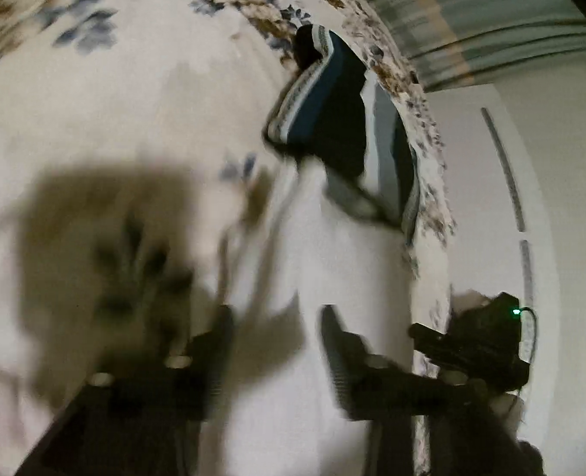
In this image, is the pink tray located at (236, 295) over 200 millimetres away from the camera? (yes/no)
can't see any pink tray
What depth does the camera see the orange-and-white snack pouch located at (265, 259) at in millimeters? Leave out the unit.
not in the image
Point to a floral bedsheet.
(100, 112)
